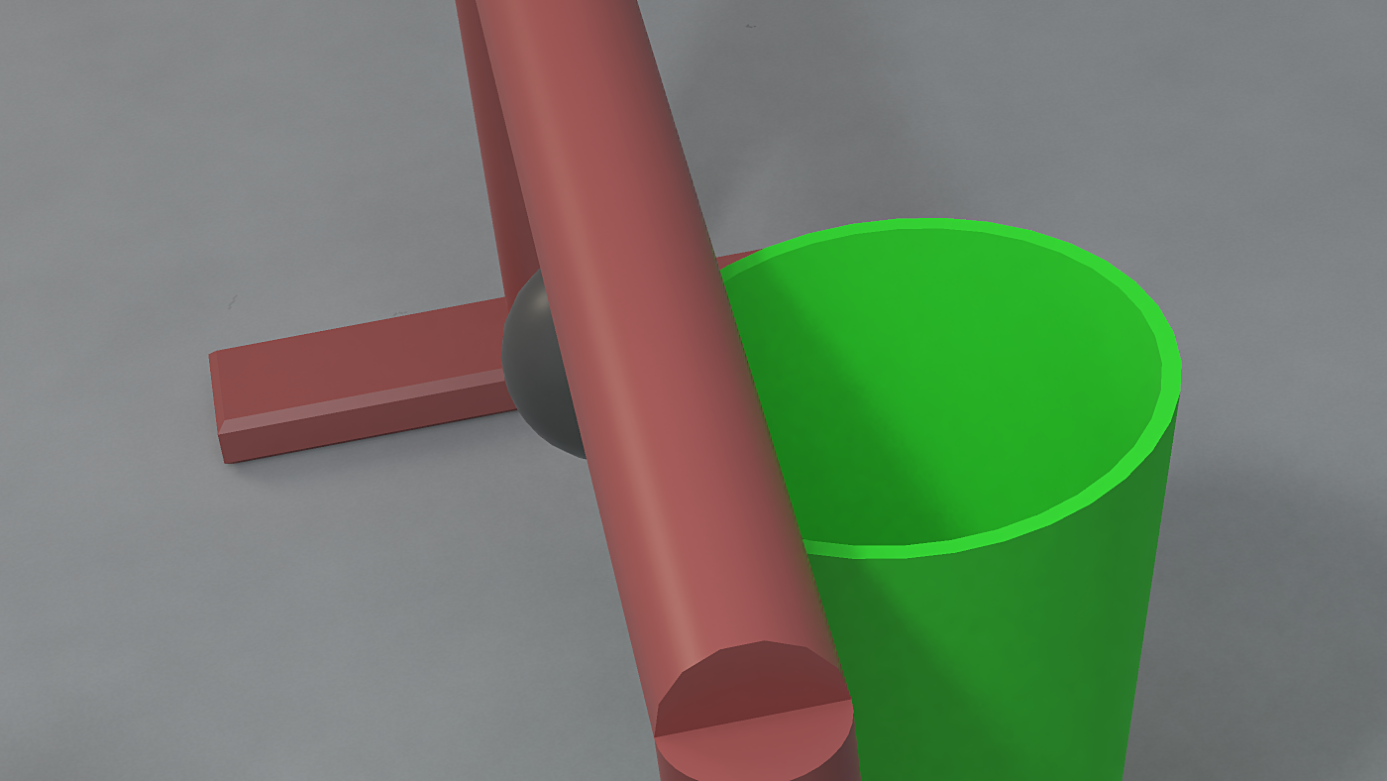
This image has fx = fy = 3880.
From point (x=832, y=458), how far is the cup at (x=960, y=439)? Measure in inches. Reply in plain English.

Estimated: 0.9 inches.

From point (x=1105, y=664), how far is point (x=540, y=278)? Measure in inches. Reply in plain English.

Estimated: 5.6 inches.

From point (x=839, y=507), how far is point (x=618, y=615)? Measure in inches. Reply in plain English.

Estimated: 5.4 inches.

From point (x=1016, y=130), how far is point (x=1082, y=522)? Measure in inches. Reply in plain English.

Estimated: 13.6 inches.

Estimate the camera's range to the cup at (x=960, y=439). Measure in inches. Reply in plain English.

The camera is 25.9 inches from the cup at (x=960, y=439).

